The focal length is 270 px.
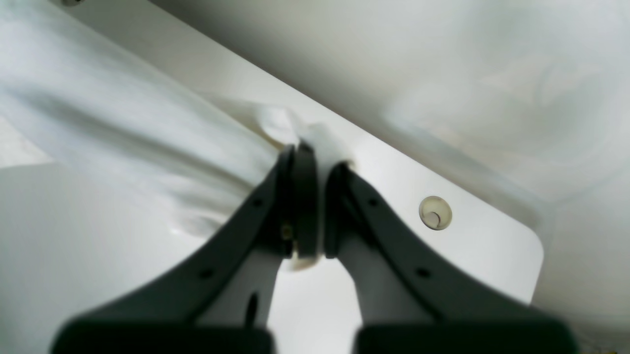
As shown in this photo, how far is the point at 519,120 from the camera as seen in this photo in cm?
44.9

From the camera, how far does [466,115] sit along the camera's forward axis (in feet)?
1.630

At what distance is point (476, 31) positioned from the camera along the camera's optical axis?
0.383 metres

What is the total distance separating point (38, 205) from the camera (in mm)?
438

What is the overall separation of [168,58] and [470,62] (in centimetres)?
55.8

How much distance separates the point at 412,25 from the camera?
42.3cm

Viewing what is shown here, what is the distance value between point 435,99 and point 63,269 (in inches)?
27.10

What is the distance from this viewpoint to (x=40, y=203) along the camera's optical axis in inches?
17.31

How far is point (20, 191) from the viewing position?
17.35 inches

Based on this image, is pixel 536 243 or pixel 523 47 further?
pixel 536 243

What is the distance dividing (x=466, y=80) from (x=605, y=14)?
0.556 feet

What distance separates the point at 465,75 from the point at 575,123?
17.6cm

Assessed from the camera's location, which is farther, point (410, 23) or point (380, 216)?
point (410, 23)

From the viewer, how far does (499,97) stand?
437mm

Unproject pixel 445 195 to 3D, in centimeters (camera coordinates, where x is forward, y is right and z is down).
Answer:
(53.0, 25.5, 3.6)

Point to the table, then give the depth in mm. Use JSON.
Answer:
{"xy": [472, 246], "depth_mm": 506}

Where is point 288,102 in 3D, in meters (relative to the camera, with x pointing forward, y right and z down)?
(0.550, -0.056, -0.154)
